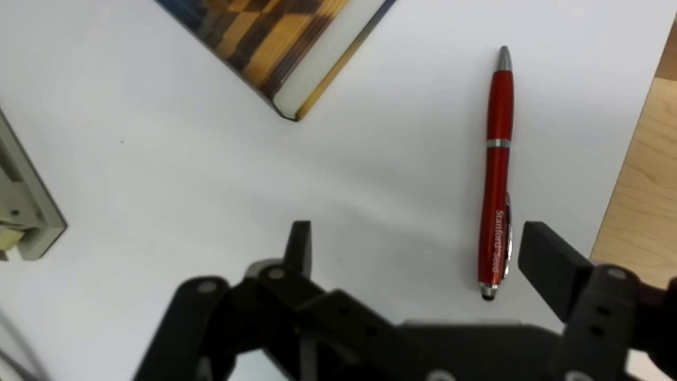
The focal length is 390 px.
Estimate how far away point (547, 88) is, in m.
0.208
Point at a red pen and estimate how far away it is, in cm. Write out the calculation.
Pixel: (494, 253)
Edges: (493, 298), (500, 50)
Size in pixels = sqrt((500 - 493)^2 + (298 - 50)^2) = 248 px
Real size: about 13.4 cm
Depth = focal length * real size / size in pixels = 390 * 13.4 / 248 = 21.1 cm
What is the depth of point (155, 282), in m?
0.273
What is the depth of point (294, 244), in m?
0.135
